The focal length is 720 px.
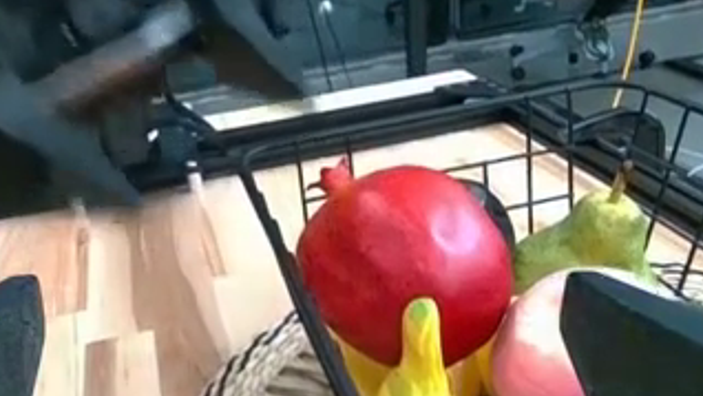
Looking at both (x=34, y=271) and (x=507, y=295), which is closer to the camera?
(x=507, y=295)

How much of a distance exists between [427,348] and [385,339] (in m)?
0.018

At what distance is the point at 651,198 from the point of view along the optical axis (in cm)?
54.5

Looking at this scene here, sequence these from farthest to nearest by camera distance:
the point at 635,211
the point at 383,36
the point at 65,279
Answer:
the point at 383,36
the point at 65,279
the point at 635,211

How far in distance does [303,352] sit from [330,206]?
0.162m

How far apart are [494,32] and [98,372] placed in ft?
11.066

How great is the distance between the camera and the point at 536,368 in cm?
25.0

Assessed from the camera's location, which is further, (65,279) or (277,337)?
(65,279)

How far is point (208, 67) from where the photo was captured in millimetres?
326

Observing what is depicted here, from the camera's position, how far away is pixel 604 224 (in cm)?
34.4

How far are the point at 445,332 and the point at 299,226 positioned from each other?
0.998 feet

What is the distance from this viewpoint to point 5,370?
3.44 inches

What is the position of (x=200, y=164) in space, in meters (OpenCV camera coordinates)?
(-0.138, -0.030, 0.636)

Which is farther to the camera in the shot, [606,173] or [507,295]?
[606,173]

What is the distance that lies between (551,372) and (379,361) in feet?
0.189

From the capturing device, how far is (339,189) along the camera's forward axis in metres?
0.279

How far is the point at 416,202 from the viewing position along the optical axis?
263mm

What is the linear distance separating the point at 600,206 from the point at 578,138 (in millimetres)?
294

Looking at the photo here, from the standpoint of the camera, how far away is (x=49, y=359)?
0.420m

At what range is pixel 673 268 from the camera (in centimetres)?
46.7

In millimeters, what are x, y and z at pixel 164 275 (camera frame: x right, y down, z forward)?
(-134, 55, 500)

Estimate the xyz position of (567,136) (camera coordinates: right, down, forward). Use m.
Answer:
(0.179, -0.053, 0.636)

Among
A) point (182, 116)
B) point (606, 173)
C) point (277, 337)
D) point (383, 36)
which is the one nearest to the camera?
point (277, 337)
